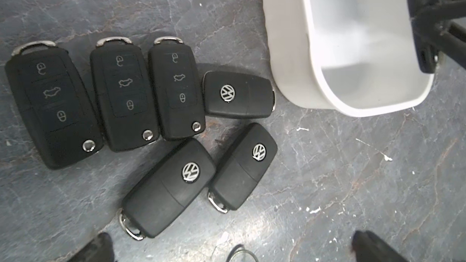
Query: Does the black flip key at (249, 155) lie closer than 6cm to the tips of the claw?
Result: No
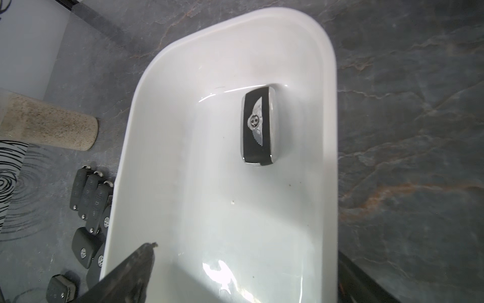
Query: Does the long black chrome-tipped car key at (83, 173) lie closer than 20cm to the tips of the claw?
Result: No
